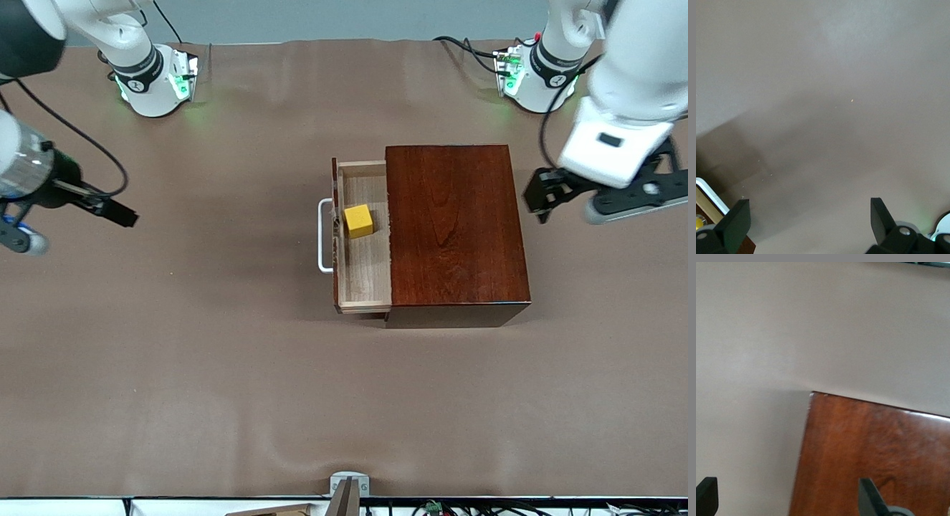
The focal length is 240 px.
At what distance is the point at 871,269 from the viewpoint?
2.031ft

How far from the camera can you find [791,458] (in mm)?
616

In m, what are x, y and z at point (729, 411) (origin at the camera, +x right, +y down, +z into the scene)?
(-0.252, 0.062, 0.625)

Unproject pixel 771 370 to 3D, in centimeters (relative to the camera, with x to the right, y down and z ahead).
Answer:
(-13.5, -4.8, 62.3)

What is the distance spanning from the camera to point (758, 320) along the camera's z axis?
2.055 ft

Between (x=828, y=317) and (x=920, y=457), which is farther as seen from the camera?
(x=828, y=317)

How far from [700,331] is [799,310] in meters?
0.278

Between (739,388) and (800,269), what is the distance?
0.347 meters

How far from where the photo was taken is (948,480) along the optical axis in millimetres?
393

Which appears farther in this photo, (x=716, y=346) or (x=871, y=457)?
(x=716, y=346)

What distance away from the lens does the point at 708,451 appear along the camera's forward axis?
62.4cm

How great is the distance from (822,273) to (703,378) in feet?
1.373

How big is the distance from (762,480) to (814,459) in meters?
0.290

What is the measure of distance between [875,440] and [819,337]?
324 mm

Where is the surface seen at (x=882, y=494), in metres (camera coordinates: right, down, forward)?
(0.099, 0.175, 0.396)

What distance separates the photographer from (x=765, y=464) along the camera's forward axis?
0.618 meters

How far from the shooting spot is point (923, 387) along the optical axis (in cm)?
60.8

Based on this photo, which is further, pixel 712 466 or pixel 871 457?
pixel 712 466

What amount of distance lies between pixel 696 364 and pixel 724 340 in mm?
103

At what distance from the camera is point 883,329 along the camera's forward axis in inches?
24.18

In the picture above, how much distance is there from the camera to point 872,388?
2.008 ft
